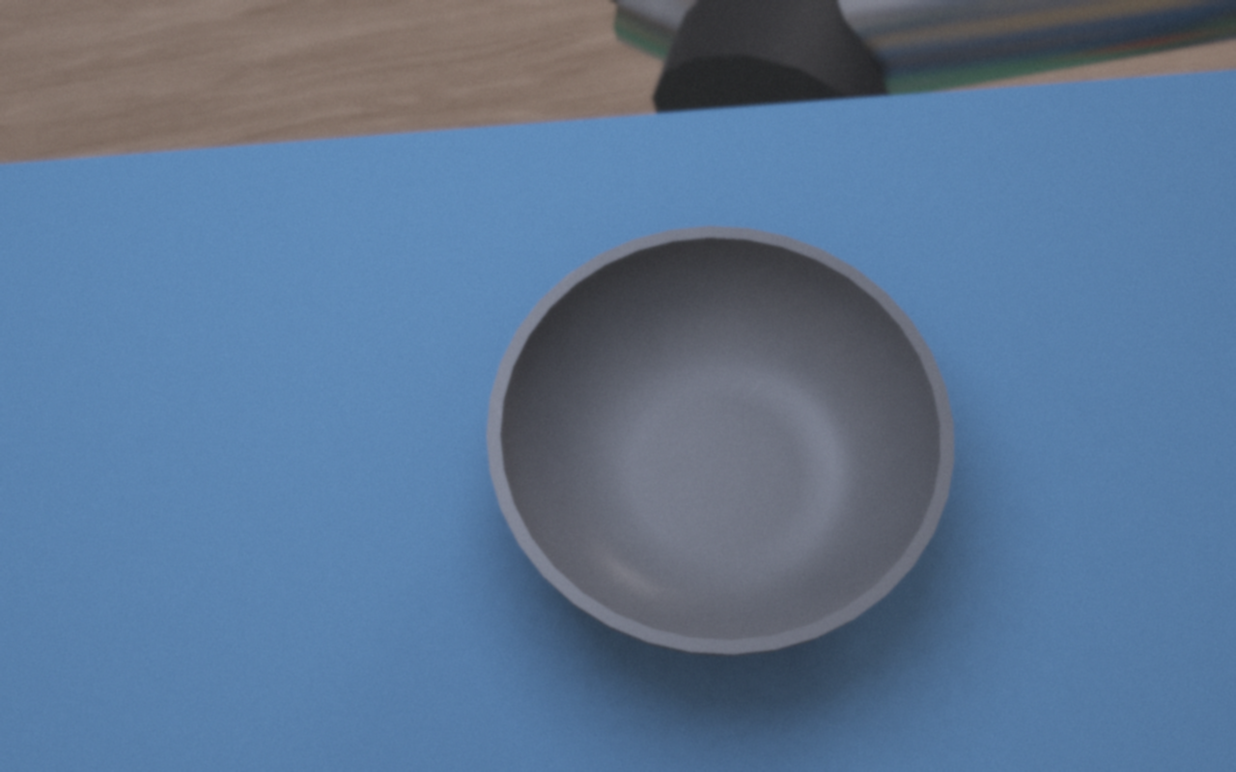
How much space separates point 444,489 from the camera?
1.458 ft

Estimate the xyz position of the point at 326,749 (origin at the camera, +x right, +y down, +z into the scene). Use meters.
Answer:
(-0.063, 0.079, 0.418)

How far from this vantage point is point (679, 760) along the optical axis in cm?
41.8

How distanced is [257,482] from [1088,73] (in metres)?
1.645

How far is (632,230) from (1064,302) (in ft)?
0.348

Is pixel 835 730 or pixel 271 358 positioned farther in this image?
pixel 271 358

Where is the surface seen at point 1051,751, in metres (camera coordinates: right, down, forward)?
(0.094, 0.079, 0.419)

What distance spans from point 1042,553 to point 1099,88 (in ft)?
0.423

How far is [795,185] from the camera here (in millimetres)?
479

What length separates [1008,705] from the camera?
423 mm

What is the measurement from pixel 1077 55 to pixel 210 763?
1.650ft

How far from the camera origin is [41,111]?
1.931m

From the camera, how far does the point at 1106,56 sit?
78.0cm

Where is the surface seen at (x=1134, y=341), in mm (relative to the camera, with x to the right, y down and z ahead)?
(123, -11, 461)

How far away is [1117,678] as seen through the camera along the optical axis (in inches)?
16.76

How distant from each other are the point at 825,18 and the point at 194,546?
17.33 inches

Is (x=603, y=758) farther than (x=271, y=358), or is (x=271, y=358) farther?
(x=271, y=358)

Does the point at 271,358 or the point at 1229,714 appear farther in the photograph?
the point at 271,358

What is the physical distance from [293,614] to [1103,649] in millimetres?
181

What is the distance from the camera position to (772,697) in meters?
0.424

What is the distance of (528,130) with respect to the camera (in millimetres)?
486
